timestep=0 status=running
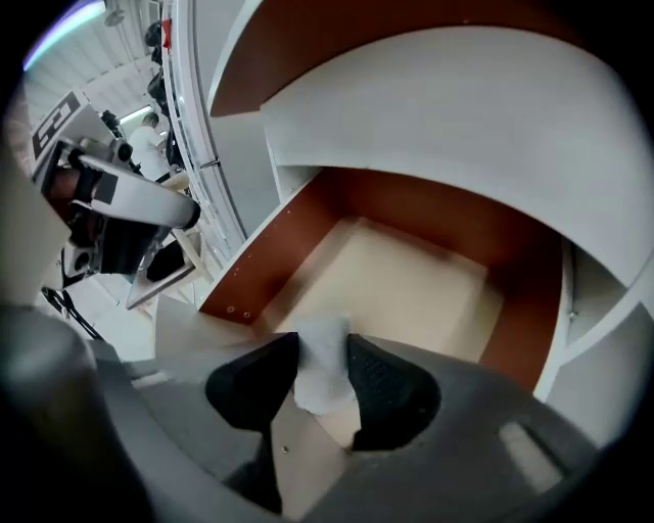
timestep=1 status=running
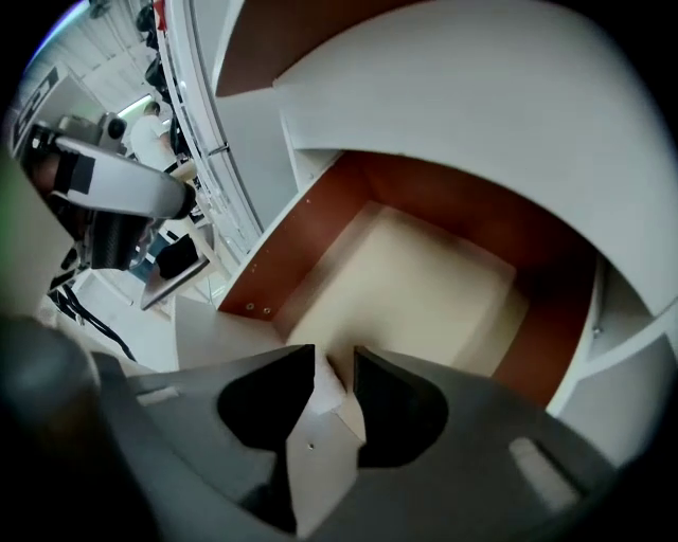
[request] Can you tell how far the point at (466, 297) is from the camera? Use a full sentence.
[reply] The photo places the point at (466, 297) at a depth of 15 cm.
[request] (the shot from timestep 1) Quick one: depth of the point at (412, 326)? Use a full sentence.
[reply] In camera coordinates, the point at (412, 326) has a depth of 17 cm.
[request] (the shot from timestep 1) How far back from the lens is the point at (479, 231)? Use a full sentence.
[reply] The camera sees the point at (479, 231) at a depth of 14 cm.
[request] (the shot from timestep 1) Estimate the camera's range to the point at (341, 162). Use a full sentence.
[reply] The camera sees the point at (341, 162) at a depth of 19 cm.
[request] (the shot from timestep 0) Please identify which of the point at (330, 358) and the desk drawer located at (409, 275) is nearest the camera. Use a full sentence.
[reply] Of the two, the point at (330, 358) and the desk drawer located at (409, 275), the one nearest the camera is the point at (330, 358).
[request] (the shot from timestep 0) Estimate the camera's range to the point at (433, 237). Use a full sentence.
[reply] The point at (433, 237) has a depth from the camera of 17 cm.
